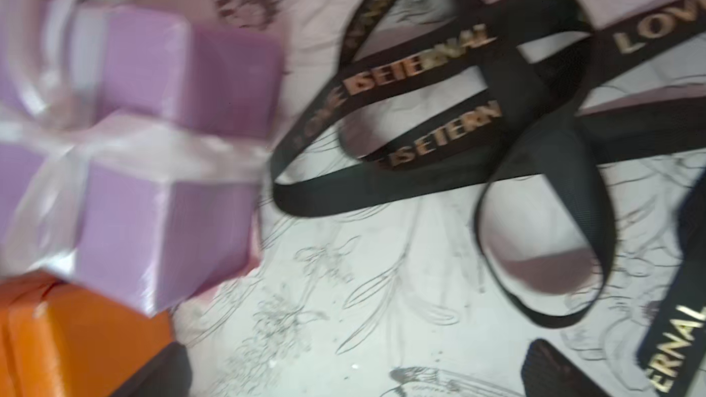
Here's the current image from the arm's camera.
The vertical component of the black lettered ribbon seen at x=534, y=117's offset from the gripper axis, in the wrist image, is 1.2 inches up.
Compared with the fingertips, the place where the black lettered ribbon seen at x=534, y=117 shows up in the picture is higher.
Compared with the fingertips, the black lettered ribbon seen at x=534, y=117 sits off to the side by 3.7 inches to the right.
